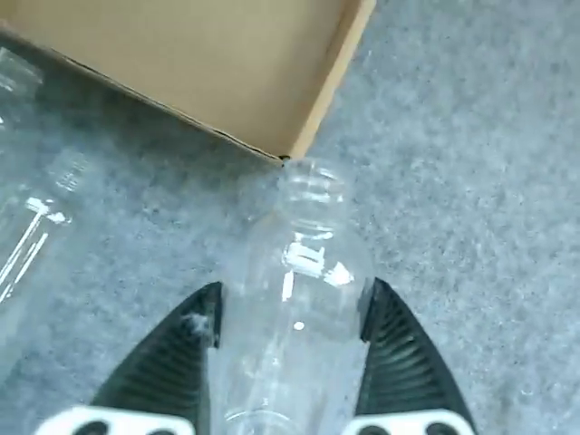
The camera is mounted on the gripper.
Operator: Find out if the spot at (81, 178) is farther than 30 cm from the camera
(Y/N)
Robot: N
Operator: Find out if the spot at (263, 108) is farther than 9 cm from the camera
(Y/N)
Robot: Y
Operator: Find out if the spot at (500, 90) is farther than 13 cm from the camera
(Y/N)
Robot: Y
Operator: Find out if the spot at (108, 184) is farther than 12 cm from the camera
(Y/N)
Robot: Y
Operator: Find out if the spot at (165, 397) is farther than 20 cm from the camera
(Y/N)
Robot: N
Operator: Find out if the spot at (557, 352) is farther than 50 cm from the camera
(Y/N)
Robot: N
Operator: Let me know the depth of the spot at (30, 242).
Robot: 19.5 cm
